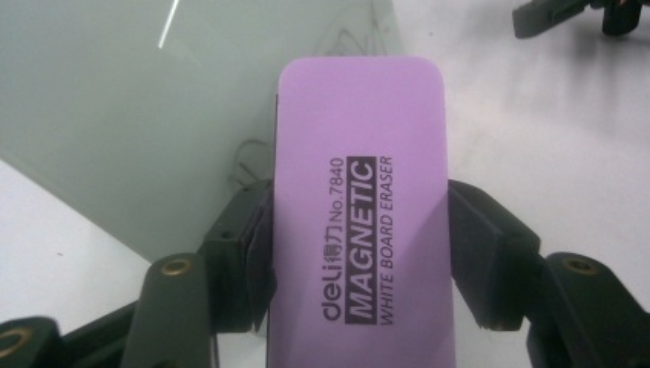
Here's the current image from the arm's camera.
Let me check the distance from the spot at pixel (95,106) to the spot at pixel (557,272). [cm] Leave out the unit.

11.9

Which has more distance from the camera: the spot at pixel (566,227) or the spot at pixel (557,272)?

spot at pixel (566,227)

How long would a straight line from the spot at pixel (118,164) to the spot at pixel (92,230) be? [cm] Leave out the unit.

13.6

Now find how far the spot at pixel (566,227) is from the spot at pixel (551,86). [cm] Leave out the unit.

12.9

How far is the spot at pixel (92,230) from me, looking through this camera? [cm] Leave out the unit.

20.4

Depth-wise, the spot at pixel (348,169) or the spot at pixel (551,86): which comes first?

spot at pixel (348,169)

How far away does the spot at pixel (95,106) sit from the point where this was shot? [cm] Leave out the unit.

9.4

